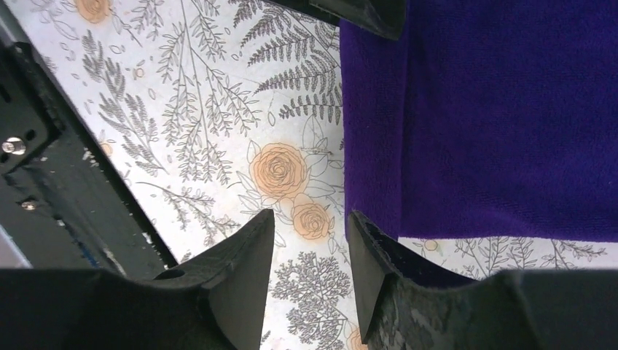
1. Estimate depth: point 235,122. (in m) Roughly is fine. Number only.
0.22
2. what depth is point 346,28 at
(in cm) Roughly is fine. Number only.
17
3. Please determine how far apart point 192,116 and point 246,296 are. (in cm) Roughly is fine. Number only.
17
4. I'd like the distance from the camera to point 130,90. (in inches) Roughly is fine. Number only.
9
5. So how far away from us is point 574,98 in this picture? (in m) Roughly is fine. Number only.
0.16
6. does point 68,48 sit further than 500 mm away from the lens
no
